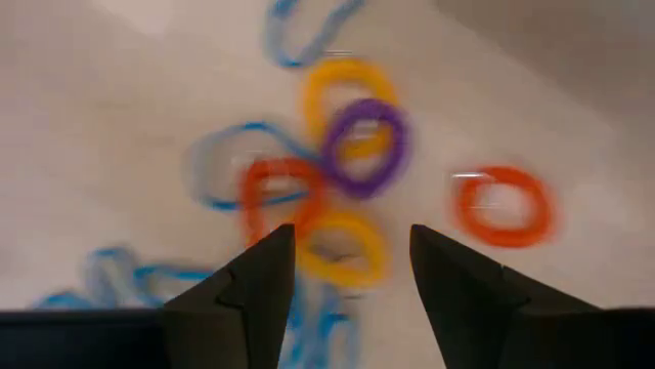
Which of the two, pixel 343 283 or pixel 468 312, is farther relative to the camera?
pixel 343 283

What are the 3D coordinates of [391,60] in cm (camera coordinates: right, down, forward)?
(3.5, -6.7, 18.0)

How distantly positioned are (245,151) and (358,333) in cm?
12.4

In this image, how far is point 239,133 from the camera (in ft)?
0.60

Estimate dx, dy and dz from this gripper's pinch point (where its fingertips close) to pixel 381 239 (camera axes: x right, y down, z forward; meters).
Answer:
(0.020, 0.013, 0.080)

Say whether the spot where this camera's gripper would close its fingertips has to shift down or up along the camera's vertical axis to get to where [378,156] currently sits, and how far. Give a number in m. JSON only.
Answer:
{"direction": "up", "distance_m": 0.034}

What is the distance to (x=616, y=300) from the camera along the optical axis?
0.626 ft

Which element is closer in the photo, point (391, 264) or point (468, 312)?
point (468, 312)

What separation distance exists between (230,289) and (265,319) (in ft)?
0.04

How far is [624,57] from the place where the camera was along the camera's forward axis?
17.8 centimetres

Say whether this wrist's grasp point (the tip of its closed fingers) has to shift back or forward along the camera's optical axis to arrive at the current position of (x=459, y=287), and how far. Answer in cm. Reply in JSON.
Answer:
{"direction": "back", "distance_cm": 3.4}

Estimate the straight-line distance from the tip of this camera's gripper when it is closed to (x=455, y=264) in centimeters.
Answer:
3.8

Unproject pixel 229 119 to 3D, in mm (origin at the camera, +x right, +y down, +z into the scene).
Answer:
(-54, -36, 183)

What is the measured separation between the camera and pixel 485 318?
0.07 metres

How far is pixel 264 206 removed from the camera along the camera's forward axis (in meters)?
0.19

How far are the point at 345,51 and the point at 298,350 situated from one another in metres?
0.17

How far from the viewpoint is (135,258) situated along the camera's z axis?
19.1 centimetres

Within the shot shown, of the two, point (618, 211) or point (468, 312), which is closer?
point (468, 312)

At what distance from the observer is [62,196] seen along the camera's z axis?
0.617ft

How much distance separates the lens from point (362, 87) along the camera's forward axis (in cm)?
18.1

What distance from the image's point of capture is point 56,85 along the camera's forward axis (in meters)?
0.18

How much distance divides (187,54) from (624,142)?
24.7 cm

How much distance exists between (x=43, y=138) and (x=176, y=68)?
0.284 feet

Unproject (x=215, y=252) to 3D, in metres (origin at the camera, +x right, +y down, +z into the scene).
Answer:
(-0.064, 0.040, 0.190)

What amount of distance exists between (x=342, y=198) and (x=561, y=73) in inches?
5.43
